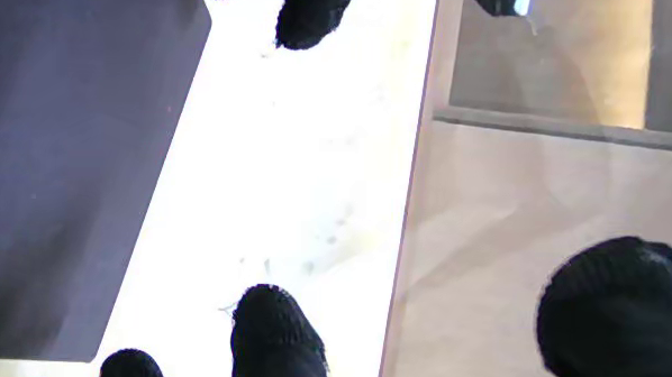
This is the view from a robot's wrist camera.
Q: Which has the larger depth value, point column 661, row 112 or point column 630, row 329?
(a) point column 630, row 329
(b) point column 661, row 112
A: b
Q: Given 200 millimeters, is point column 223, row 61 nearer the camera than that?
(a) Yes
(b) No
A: b
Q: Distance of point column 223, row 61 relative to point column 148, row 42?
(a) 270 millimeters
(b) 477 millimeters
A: a
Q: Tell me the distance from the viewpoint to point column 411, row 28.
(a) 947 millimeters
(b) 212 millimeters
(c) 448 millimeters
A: c
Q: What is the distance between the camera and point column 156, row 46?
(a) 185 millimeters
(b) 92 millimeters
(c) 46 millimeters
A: a
